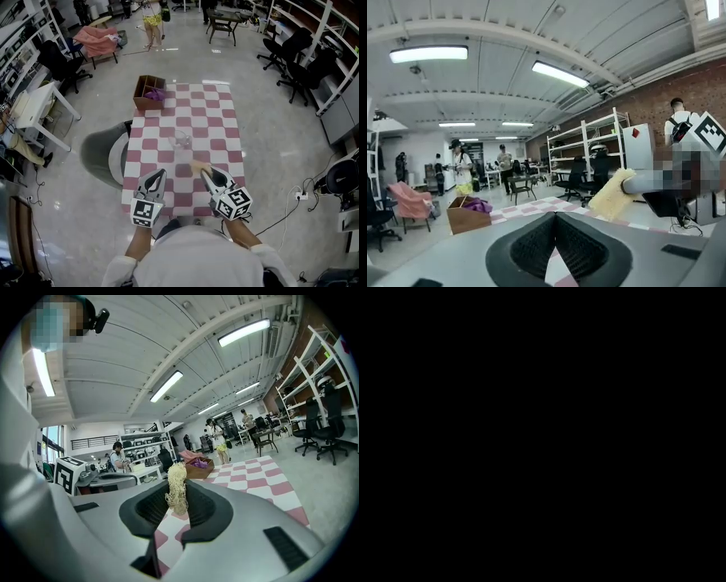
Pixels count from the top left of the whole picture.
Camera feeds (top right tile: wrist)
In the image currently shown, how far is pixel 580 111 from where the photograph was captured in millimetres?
4125

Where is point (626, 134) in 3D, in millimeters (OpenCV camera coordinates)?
(1618, -201, 2142)

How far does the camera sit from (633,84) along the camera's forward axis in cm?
222.6

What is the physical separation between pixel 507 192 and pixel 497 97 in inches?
117.55

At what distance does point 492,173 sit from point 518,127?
2.331 m

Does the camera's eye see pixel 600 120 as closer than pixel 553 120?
Yes

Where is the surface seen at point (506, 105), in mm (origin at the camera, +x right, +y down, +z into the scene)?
(-1332, -1260, 3897)

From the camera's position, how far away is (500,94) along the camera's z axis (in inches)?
125.34

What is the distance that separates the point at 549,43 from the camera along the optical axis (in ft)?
5.361

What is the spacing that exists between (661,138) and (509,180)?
11.862 feet

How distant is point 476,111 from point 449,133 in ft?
7.468

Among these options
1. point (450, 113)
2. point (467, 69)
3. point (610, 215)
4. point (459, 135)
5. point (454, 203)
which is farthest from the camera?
point (459, 135)

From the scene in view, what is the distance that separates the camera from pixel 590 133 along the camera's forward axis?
366.9 centimetres

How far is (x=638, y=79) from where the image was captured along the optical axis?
2.066 metres

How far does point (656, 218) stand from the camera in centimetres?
120.7

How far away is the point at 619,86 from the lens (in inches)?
105.38

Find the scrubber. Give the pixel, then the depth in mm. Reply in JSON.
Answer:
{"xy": [612, 195], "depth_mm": 163}

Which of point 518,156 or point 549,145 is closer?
point 549,145
